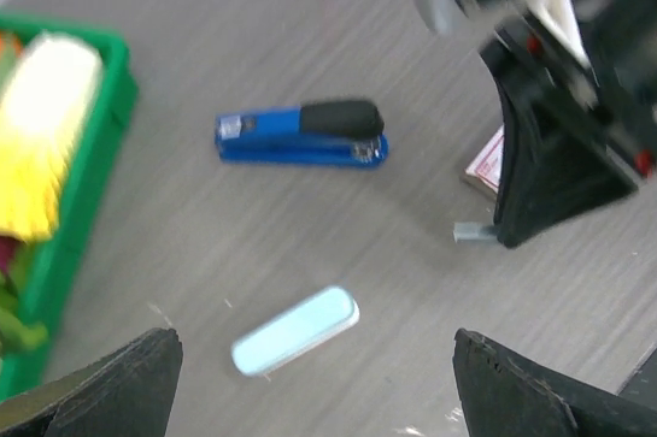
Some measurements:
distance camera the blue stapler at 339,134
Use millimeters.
That's 376 mm.
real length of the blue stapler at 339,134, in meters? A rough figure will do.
Roughly 0.14 m.
